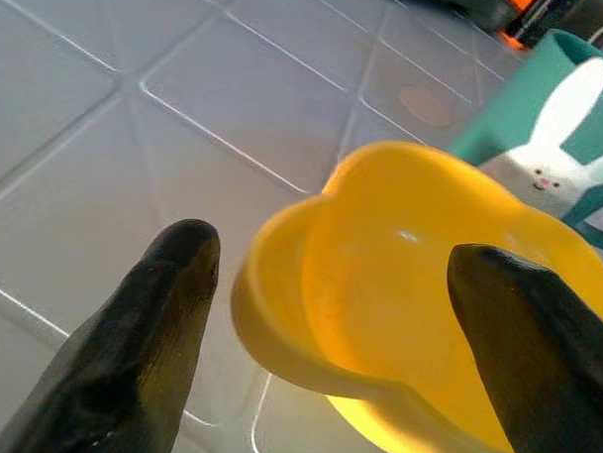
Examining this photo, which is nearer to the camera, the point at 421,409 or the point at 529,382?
the point at 529,382

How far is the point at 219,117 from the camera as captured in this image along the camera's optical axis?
8.10 inches

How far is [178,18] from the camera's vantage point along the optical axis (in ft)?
0.81

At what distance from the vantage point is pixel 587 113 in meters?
0.16

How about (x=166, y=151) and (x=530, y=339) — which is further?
(x=166, y=151)

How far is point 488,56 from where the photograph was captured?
0.42 meters

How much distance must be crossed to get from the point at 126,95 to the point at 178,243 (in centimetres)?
13.7

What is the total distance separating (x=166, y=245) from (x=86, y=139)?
0.11 metres

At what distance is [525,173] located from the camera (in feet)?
0.62

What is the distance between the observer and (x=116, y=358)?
58 millimetres

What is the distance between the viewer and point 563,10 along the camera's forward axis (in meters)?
0.48

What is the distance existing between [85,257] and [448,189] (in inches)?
5.47

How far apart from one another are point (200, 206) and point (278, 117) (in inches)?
3.21

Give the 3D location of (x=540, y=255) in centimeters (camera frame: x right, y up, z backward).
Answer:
(9.5, -1.1, -15.8)

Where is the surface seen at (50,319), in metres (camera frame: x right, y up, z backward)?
(-0.077, -0.028, -0.124)

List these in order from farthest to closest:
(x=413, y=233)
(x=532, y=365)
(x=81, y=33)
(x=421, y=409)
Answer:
(x=81, y=33) → (x=413, y=233) → (x=421, y=409) → (x=532, y=365)

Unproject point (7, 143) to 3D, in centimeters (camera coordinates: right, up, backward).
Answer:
(-11.2, 3.2, -15.4)

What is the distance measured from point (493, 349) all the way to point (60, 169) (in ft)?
0.52

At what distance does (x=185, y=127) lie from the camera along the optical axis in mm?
193

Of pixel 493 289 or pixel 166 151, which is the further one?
pixel 166 151

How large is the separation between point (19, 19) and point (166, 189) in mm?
120

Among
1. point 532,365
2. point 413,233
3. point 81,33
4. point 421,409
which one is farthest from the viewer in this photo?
point 81,33

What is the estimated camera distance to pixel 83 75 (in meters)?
0.19
